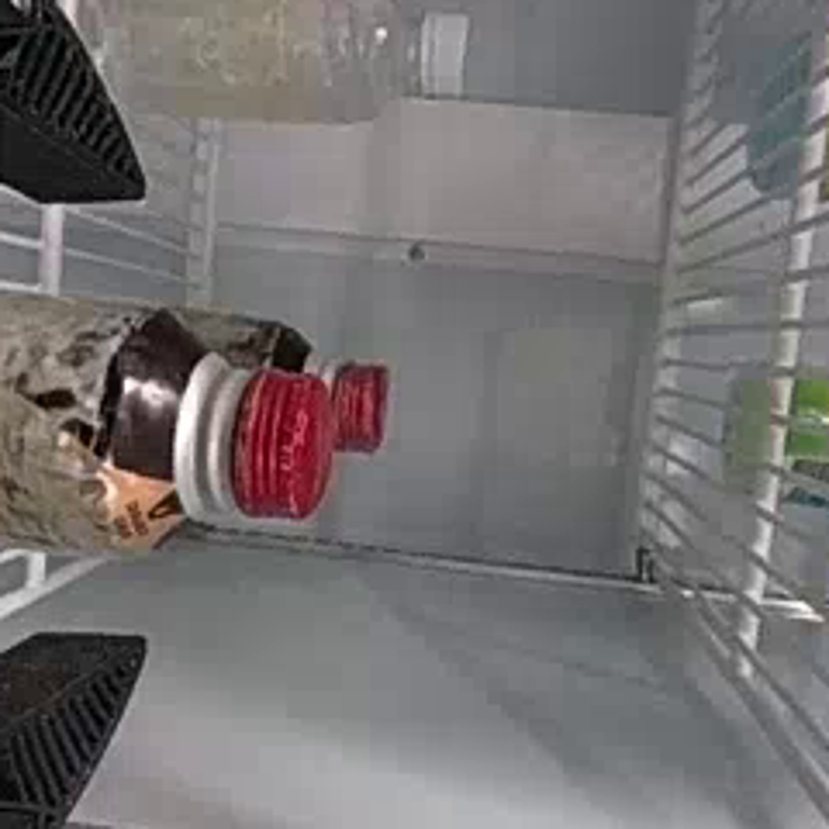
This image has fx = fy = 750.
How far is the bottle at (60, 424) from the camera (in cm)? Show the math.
Real size ≈ 6.0 cm
Edge pixels: (49, 547), (71, 303)
Apparent size = √((71 − 49)² + (547 − 303)²) = 245 px
Depth = focal length × real size / apparent size = 750 × 6.0 / 245 = 18.4 cm
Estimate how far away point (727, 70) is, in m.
0.381
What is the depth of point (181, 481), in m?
0.181
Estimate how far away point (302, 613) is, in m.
0.351
